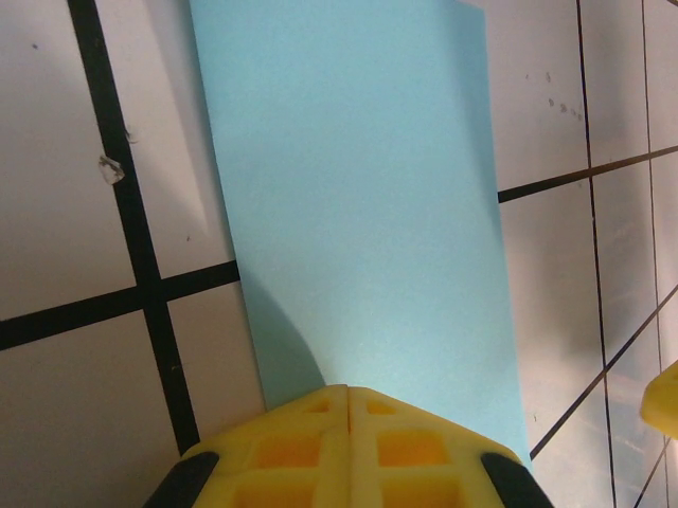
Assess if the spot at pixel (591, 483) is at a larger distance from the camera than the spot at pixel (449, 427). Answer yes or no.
Yes.
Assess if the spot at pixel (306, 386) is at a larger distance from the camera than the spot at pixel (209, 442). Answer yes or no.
Yes.
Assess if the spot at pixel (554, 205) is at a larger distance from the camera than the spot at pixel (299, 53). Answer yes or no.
Yes.
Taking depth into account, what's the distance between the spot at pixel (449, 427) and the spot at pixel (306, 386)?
Approx. 3.2 centimeters.
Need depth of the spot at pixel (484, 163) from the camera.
Approx. 13.5 centimeters.
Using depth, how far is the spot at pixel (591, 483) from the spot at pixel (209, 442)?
Approx. 21.2 centimeters.
